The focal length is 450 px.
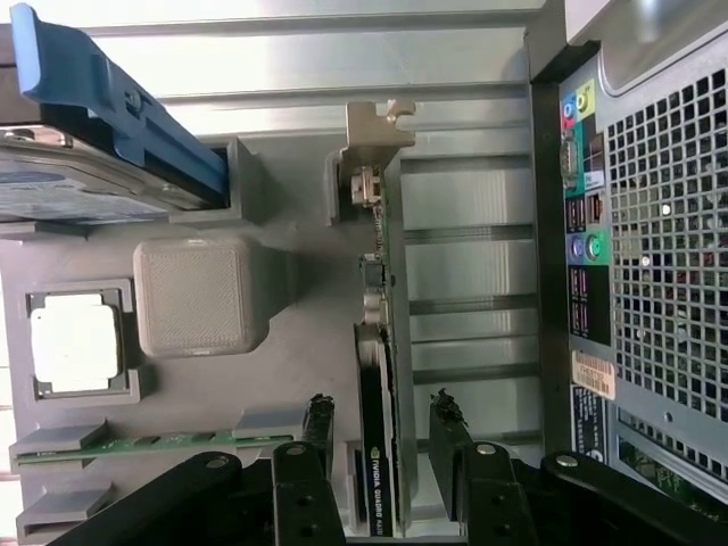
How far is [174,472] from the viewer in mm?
93

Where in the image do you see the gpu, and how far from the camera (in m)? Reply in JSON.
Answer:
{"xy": [373, 375], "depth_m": 0.171}

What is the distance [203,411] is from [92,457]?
0.055 metres

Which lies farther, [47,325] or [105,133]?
[47,325]

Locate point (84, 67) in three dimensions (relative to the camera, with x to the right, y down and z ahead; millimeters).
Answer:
(-58, -44, 93)

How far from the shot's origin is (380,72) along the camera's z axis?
248 millimetres

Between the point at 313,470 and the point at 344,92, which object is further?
the point at 344,92

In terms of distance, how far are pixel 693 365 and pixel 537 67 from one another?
157mm

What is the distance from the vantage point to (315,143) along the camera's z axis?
9.61 inches

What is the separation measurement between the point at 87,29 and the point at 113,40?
0.052ft

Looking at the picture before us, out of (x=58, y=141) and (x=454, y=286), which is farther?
(x=454, y=286)

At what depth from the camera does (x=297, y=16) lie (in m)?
0.245

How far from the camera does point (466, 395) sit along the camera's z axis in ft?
0.839

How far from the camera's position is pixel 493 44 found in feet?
0.815

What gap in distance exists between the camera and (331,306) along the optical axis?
24.6cm

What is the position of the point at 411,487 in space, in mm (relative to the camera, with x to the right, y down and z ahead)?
(27, 119, 253)

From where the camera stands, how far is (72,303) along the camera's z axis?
0.227m

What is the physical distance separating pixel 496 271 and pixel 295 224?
0.379 ft
